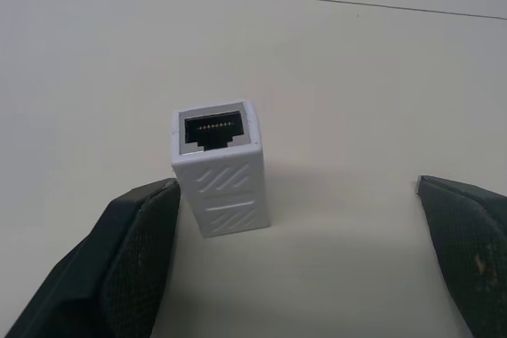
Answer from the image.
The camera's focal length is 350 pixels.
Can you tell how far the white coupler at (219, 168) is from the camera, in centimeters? 8.4 centimeters
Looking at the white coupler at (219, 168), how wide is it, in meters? 0.021 meters
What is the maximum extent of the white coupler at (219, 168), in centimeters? 3.7 centimeters
